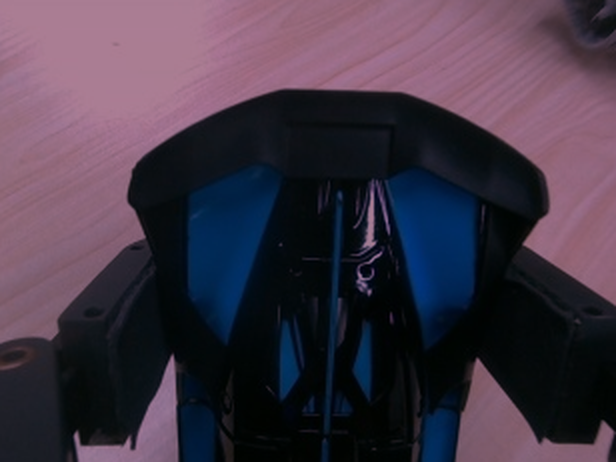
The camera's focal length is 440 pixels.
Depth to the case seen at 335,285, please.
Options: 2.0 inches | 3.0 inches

3.0 inches

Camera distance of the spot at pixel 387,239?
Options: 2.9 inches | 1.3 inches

2.9 inches

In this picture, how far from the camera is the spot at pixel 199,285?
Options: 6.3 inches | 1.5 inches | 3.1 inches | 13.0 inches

3.1 inches

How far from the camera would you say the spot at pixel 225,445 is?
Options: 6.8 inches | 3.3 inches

3.3 inches

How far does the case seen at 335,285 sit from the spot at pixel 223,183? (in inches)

1.0 inches

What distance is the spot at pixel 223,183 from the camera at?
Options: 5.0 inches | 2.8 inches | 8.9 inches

2.8 inches

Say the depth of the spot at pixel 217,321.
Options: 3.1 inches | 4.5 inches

3.1 inches

